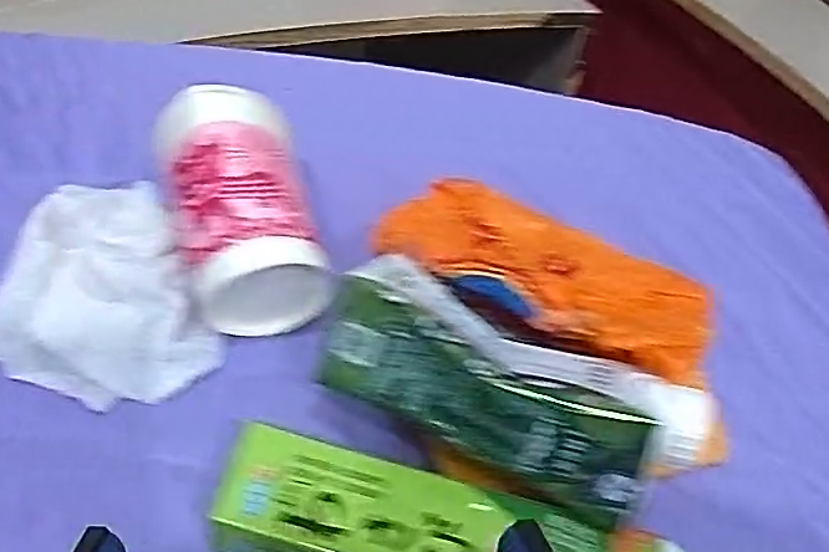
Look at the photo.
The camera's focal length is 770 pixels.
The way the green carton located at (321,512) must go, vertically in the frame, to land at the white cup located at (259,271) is up.
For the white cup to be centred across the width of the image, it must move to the right.
